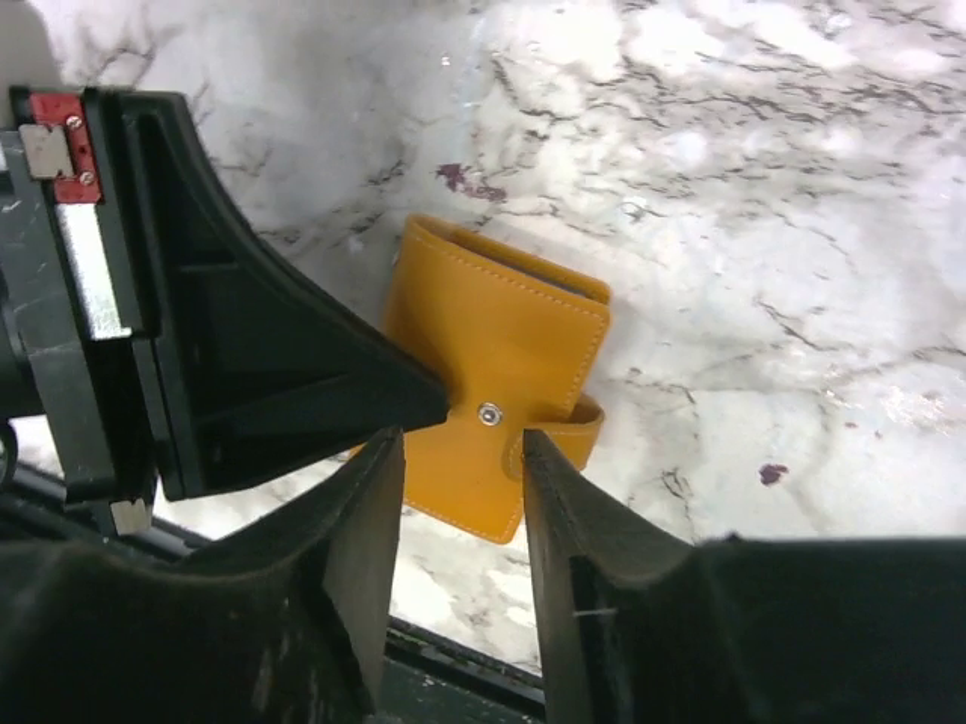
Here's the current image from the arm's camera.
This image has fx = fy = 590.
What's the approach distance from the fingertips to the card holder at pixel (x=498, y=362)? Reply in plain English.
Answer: 48 millimetres ahead.
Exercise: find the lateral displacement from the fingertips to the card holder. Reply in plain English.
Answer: Roughly 10 millimetres right.
